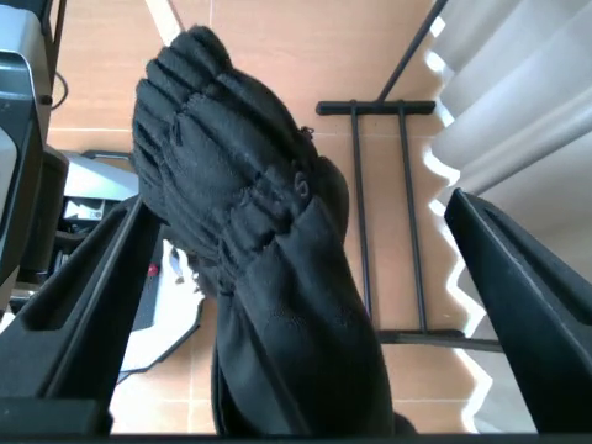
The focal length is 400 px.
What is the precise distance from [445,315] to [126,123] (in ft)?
3.869

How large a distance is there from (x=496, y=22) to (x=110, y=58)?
1188 mm

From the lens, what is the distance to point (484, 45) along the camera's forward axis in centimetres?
114.7

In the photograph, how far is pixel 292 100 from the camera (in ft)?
4.474

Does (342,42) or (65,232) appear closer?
(65,232)

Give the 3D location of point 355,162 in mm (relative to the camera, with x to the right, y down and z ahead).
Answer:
(198, -199, 1336)

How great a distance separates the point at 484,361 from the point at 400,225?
18.12 inches

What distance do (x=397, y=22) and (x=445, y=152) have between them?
0.541 meters

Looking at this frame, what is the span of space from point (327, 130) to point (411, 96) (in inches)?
12.73

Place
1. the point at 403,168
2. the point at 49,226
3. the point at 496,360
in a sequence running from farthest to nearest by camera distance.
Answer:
the point at 403,168
the point at 496,360
the point at 49,226

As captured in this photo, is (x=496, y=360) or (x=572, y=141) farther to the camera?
(x=496, y=360)

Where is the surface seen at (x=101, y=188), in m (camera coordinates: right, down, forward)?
(-0.477, -0.083, 0.947)

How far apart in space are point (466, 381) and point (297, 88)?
3.535 feet

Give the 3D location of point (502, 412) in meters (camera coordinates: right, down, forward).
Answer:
(0.530, 0.490, 1.038)

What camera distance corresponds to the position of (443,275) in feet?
4.177

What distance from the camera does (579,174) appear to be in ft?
2.661

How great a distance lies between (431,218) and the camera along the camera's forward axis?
1318mm

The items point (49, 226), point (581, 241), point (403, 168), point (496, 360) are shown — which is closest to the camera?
point (49, 226)

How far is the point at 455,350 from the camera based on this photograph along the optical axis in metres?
1.214

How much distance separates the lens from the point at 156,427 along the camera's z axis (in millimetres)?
1061

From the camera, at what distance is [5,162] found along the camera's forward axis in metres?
0.359

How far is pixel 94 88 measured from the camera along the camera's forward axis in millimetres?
1281

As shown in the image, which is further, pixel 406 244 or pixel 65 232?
pixel 406 244
